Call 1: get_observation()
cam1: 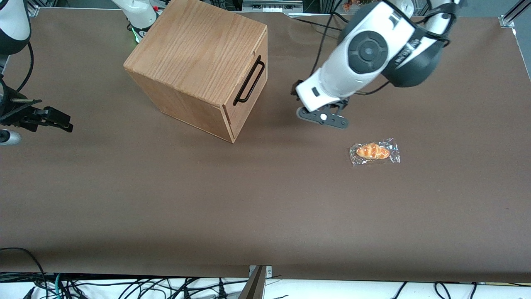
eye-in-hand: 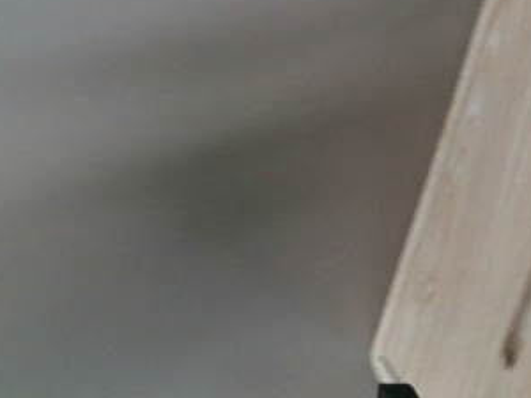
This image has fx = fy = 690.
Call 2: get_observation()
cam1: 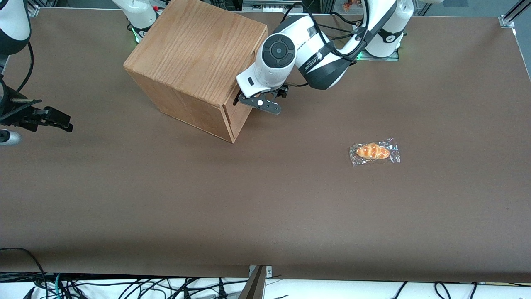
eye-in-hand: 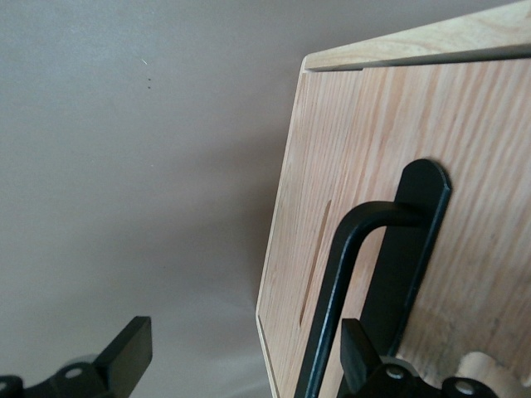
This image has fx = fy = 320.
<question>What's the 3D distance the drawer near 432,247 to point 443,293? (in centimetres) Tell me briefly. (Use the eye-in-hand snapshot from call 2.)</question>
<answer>They're about 1.8 cm apart.</answer>
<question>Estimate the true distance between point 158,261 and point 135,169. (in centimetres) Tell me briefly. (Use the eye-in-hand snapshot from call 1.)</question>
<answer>The distance is about 7.7 cm.</answer>
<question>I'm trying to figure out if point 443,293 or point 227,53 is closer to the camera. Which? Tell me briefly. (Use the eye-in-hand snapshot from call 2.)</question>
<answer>The closer one is point 443,293.</answer>
